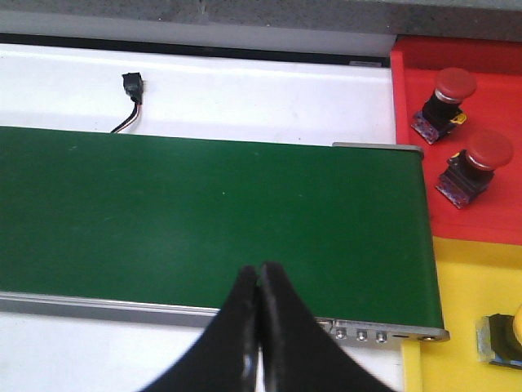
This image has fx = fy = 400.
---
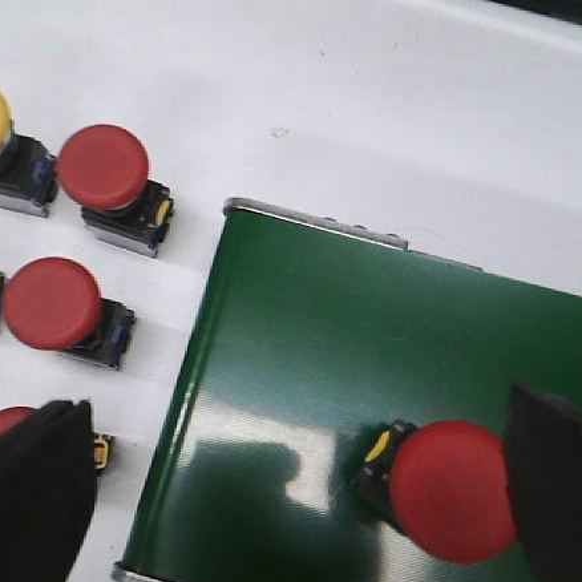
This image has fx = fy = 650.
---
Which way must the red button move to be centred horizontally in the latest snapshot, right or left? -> right
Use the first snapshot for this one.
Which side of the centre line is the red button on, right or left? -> right
